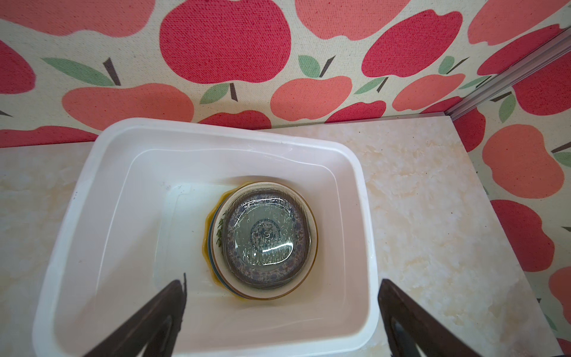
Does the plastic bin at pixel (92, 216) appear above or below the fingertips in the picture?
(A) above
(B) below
(A)
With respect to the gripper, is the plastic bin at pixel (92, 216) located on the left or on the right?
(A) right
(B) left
(B)
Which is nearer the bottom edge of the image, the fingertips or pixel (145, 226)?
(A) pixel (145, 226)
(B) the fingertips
(B)
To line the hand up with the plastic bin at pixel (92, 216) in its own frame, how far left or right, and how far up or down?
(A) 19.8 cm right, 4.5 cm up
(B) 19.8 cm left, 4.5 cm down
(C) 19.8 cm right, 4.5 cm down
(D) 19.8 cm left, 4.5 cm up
(B)
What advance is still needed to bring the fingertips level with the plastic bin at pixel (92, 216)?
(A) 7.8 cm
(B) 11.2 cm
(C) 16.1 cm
(B)
